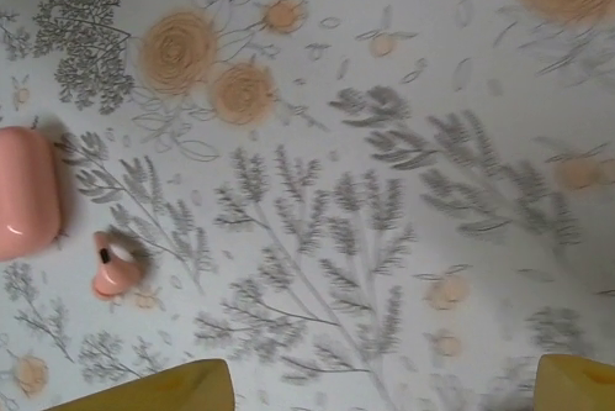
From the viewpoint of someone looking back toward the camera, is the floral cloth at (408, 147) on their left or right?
Left.

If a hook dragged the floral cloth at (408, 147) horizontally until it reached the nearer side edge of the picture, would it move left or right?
Right.

